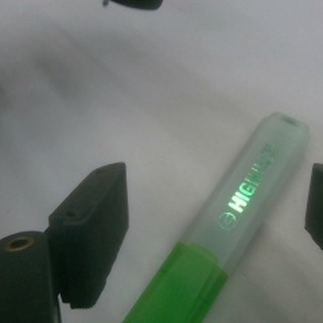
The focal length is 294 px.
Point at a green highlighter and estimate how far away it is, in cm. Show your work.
Position in the image: (247, 215)
Edge pixels: (198, 213), (247, 247)
Size in the image = sqrt((247 - 198)**2 + (247 - 213)**2) = 60 px
Actual size ~ 2.4 cm
Depth = focal length * actual size / size in the image = 294 * 2.4 / 60 = 11.8 cm
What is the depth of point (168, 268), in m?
0.109
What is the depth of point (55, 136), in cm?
16.4
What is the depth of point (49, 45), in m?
0.208
